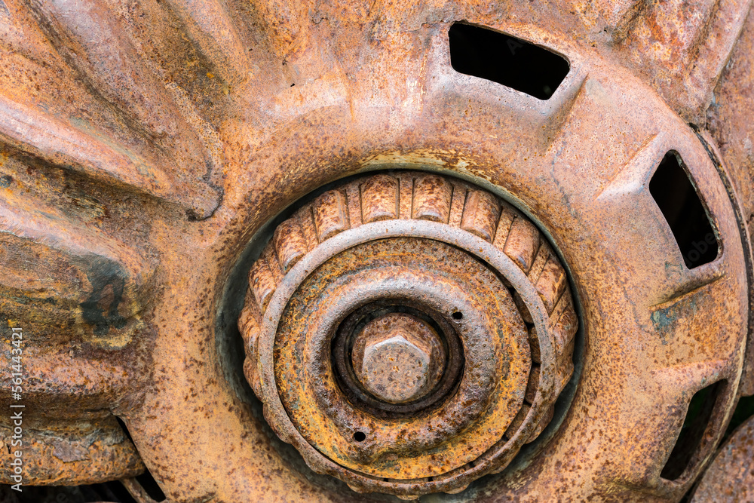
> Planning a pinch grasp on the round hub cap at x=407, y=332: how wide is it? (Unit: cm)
about 15.2 centimeters
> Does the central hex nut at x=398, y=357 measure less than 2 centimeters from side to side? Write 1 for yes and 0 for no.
0
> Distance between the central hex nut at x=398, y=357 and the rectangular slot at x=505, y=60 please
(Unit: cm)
about 16.5 centimeters
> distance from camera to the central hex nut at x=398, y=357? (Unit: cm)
about 42.2 centimeters
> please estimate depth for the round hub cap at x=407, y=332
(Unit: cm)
about 42.7 centimeters
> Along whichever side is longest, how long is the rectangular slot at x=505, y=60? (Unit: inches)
about 2.4 inches
